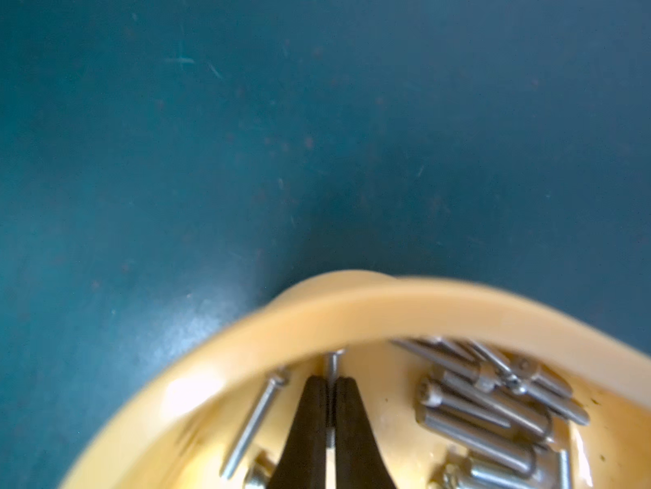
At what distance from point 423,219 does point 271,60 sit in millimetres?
76

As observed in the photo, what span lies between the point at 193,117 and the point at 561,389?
0.15 meters

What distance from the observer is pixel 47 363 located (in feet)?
0.32

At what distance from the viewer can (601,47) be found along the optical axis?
0.340 ft

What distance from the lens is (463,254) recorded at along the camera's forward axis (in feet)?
0.34

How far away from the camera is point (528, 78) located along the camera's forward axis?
102 millimetres

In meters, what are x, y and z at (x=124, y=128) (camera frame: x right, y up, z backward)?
(-0.070, 0.038, -0.093)

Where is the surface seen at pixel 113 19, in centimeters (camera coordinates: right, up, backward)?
(-7.2, 7.1, -9.0)

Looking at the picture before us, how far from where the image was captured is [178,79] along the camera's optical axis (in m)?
0.09

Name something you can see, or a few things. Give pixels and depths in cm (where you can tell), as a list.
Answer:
- single screw [333, 362]: 9.3 cm
- storage box [348, 313]

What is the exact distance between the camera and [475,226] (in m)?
0.10

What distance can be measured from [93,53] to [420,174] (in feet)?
0.39

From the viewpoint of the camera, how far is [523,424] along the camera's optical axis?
9.6 centimetres

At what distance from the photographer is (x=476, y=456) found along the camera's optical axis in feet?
0.33
